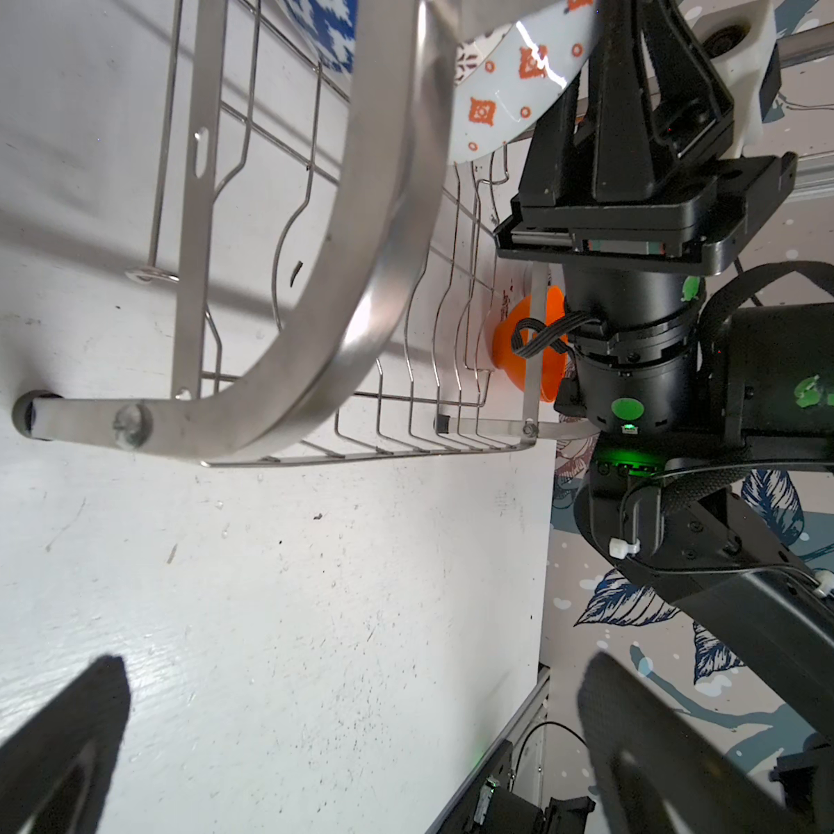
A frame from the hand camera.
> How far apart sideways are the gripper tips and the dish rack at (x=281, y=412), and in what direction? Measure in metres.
0.011 metres to the left.
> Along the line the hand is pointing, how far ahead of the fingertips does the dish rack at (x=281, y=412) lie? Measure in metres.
0.007 metres.
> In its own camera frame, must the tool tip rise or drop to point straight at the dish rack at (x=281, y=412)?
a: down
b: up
b
